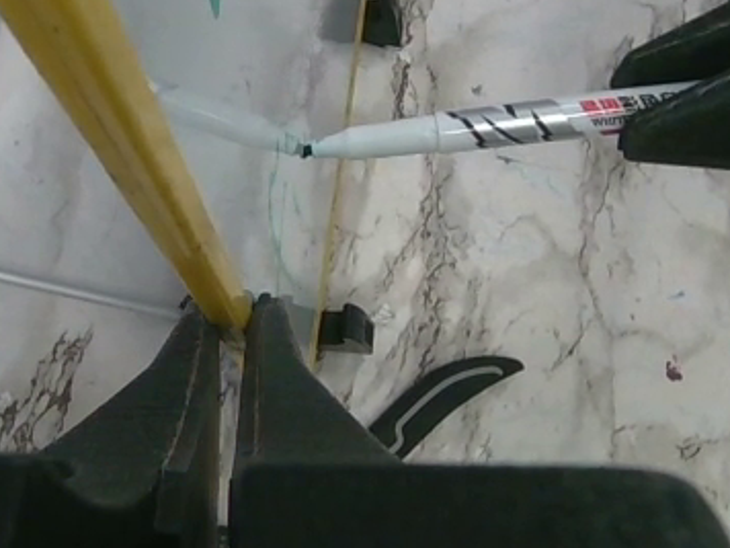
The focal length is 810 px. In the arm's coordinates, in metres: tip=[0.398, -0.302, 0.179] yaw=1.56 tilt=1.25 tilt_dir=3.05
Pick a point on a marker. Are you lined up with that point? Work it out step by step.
Marker: at (499, 126)
Spot straight below the gripper: (151, 418)
Error right in the image ≈ 0.060 m
Error up in the image ≈ 0.050 m
Image right, in the arm's axes = (cos(yaw), sin(yaw)) = (cos(1.56), sin(1.56)) = (0.011, 1.000)
Image up, in the arm's axes = (-sin(yaw), cos(yaw)) = (-1.000, 0.011)
Move = error right × image right + error up × image up = 0.060 × (0.011, 1.000) + 0.050 × (-1.000, 0.011) = (-0.049, 0.061) m
Target = tip + move = (0.398, -0.302) + (-0.049, 0.061) = (0.349, -0.241) m
Length of the move = √((-0.049)² + 0.061²) = 0.078 m
Lined up (within 0.02 m)? 0.078 ≥ 0.02, so no
